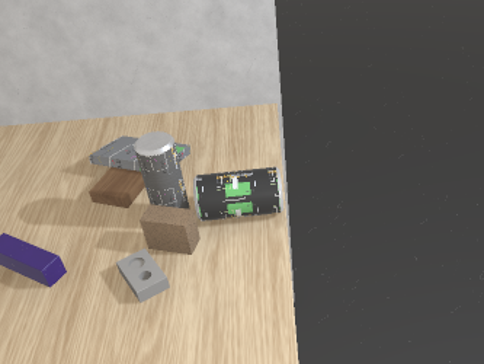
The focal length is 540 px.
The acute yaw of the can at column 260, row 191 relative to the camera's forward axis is 87 deg.
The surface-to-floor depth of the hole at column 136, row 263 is 0.4 cm.
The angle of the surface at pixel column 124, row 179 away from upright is 90 deg.
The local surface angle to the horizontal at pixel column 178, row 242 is 90 deg.
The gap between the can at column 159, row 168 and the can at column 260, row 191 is 1.3 cm.
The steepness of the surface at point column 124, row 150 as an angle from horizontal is 15 deg.
